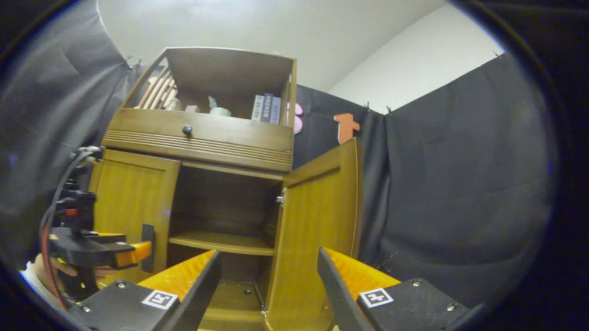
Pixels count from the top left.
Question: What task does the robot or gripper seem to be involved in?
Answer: Opening or closing cabinet doors

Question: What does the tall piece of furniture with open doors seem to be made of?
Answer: Wood

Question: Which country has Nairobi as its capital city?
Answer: Nairobi is the capital city of Kenya.

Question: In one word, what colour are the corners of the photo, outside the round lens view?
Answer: Black

Question: Could you estimate how far the point at (355,151) is from the camera? A rough figure will do.
Answer: 9in

Question: The point at (221,111) or the wooden shoe cabinet at (198,135): which one is nearer the camera?
Answer: the wooden shoe cabinet at (198,135)

Question: The point at (300,125) is further than the handle at (148,233) by how much? A rough figure will do.
Answer: 28in

